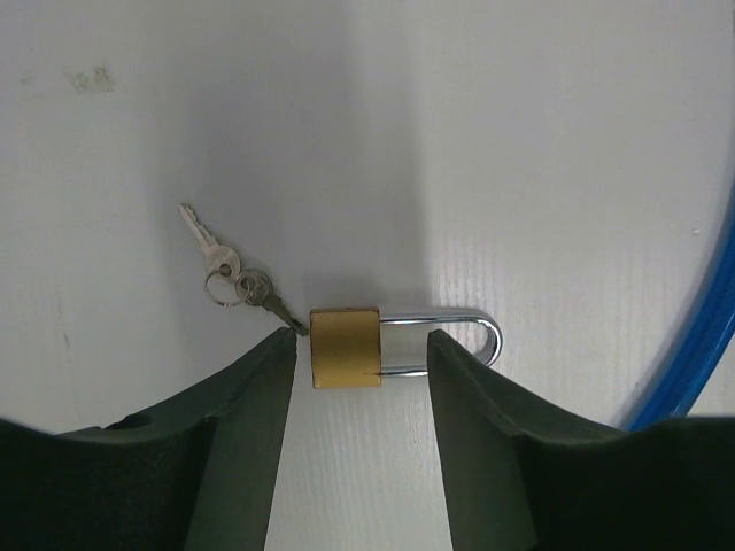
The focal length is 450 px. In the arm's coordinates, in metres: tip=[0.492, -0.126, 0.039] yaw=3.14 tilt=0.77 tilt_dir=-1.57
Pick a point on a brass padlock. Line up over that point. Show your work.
Brass padlock: at (345, 347)
Going straight down, the gripper lands at: (360, 327)
Offset right in the image ~ -0.006 m
Offset up in the image ~ -0.008 m
Image right, in the arm's axes = (cos(yaw), sin(yaw)) = (cos(3.14), sin(3.14)) = (-1.000, 0.002)
Image up, in the arm's axes = (-sin(yaw), cos(yaw)) = (-0.002, -1.000)
Move = offset right * image right + offset up * image up = -0.006 * (-1.000, 0.002) + (-0.008) * (-0.002, -1.000) = (0.006, 0.008) m
Target = tip + move = (0.492, -0.126) + (0.006, 0.008) = (0.498, -0.118) m
Length of the move = sqrt(0.006**2 + 0.008**2) = 0.010 m
Already lined up (within 0.02 m)? 0.010 < 0.02, so yes
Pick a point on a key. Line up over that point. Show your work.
Key: at (276, 308)
Going straight down, the gripper lands at: (360, 327)
Offset right in the image ~ -0.033 m
Offset up in the image ~ 0.005 m
Image right, in the arm's axes = (cos(yaw), sin(yaw)) = (cos(3.14), sin(3.14)) = (-1.000, 0.002)
Image up, in the arm's axes = (-sin(yaw), cos(yaw)) = (-0.002, -1.000)
Move = offset right * image right + offset up * image up = -0.033 * (-1.000, 0.002) + 0.005 * (-0.002, -1.000) = (0.033, -0.005) m
Target = tip + move = (0.492, -0.126) + (0.033, -0.005) = (0.525, -0.131) m
Length of the move = sqrt(0.033**2 + (-0.005)**2) = 0.033 m
Already lined up (within 0.02 m)? 0.033 >= 0.02, so no
